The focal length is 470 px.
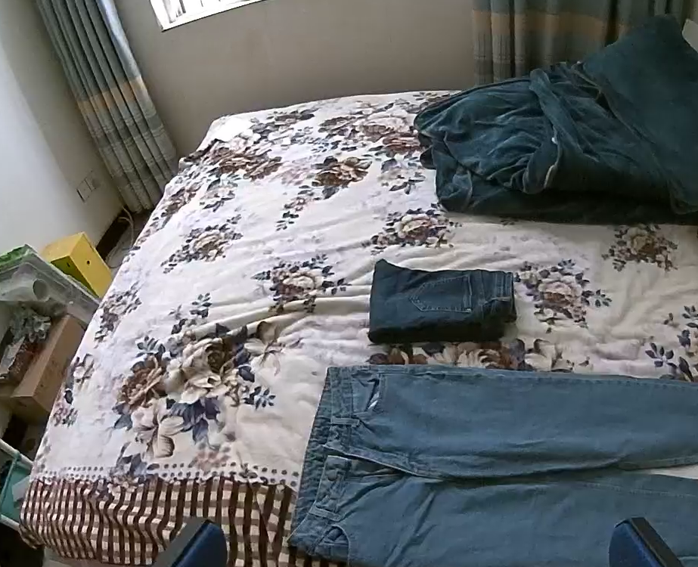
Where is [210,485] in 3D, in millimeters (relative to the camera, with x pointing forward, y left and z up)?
(776, 267, -358)

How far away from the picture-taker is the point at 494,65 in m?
1.754

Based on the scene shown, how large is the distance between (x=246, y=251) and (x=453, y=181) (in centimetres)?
58.6

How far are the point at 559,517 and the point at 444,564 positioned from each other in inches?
8.00

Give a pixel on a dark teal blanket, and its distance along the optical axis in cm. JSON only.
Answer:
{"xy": [603, 129], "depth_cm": 112.4}

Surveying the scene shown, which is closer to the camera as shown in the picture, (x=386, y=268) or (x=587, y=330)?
(x=587, y=330)

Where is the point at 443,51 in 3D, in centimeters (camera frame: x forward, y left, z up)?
(183.1, -36.4, 103.2)

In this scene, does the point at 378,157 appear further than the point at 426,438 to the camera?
Yes

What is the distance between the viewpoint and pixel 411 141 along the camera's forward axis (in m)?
1.483

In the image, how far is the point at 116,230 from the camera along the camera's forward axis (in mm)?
2424

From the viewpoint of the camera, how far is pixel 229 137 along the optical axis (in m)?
1.789

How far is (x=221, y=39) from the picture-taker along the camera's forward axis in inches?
74.79

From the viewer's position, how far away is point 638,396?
0.732 m

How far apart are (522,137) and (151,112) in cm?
177.1

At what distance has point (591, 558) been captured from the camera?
54.2 cm

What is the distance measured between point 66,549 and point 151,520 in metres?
0.292

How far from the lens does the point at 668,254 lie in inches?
38.84

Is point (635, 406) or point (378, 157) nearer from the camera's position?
point (635, 406)
